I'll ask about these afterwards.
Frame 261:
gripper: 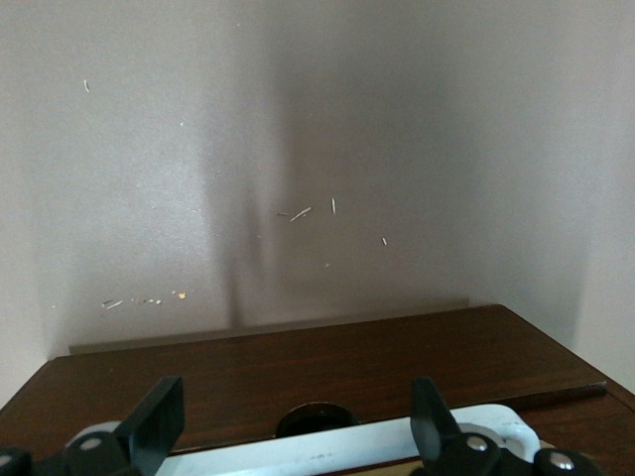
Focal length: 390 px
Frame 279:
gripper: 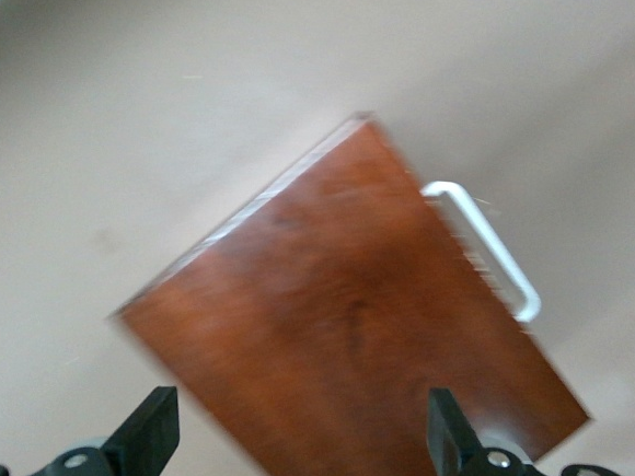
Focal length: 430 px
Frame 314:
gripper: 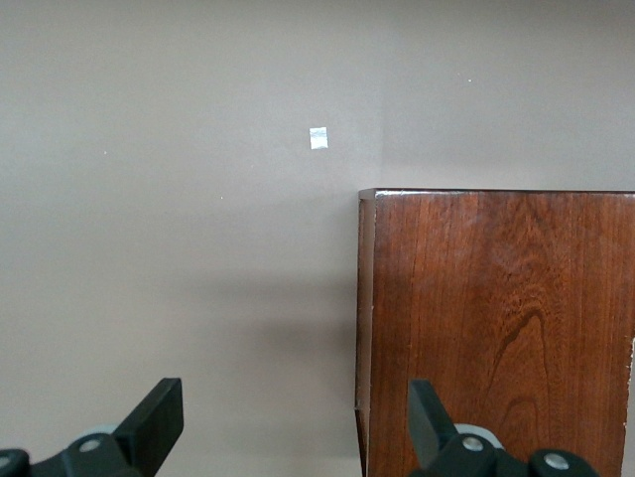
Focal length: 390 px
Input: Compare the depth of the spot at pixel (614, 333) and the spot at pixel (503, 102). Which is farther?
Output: the spot at pixel (503, 102)
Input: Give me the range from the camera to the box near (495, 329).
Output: 36.9cm
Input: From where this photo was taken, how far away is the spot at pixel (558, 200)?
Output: 35.5cm
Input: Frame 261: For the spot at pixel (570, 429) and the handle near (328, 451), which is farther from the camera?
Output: the spot at pixel (570, 429)
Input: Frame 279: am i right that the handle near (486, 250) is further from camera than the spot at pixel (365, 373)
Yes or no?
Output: yes
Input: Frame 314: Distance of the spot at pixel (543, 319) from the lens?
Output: 36.7cm
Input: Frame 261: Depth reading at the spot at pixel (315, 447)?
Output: 13.4cm
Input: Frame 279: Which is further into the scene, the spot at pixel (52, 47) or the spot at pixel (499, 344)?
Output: the spot at pixel (52, 47)
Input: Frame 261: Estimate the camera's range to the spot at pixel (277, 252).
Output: 27.4cm
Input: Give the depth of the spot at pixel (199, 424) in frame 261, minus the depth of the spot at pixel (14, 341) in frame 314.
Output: -40.6cm
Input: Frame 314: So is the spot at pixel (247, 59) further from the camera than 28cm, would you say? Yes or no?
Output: yes
